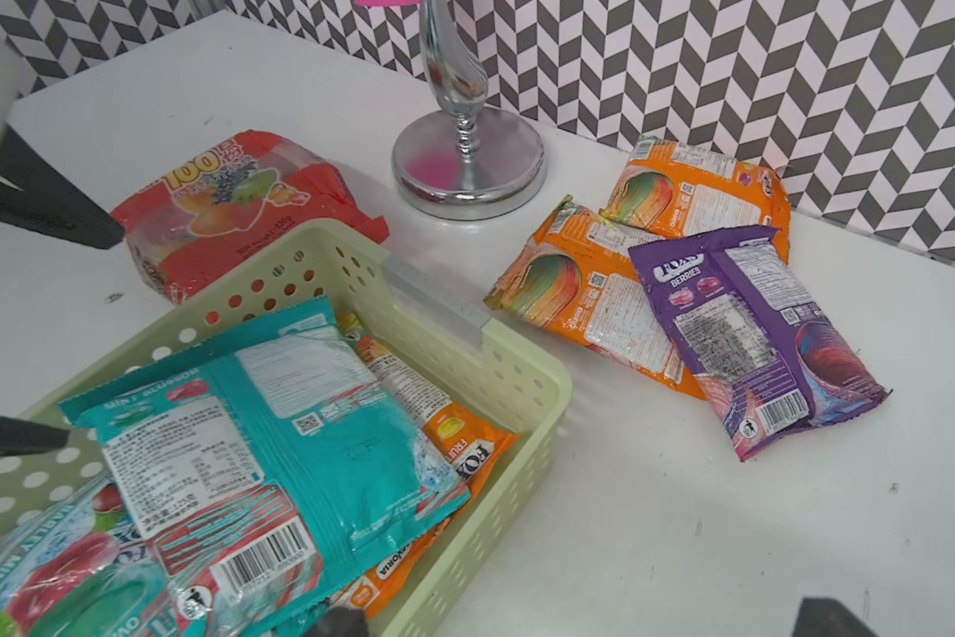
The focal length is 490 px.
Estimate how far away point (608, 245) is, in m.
0.414
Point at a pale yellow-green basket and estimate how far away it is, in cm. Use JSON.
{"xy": [497, 373], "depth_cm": 29.5}
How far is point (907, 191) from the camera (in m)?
0.425
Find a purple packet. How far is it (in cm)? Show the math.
Location: (782, 376)
Endpoints: (700, 234), (814, 427)
Size in pixels = √((814 − 700)² + (427 − 234)²) = 224 px
Actual size ≈ 15.7 cm
Distance = focal length × actual size / size in pixels = 490 × 15.7 / 224 = 34.3 cm
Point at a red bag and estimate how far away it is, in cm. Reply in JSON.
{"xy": [256, 185], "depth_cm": 40.0}
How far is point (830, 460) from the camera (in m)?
0.330
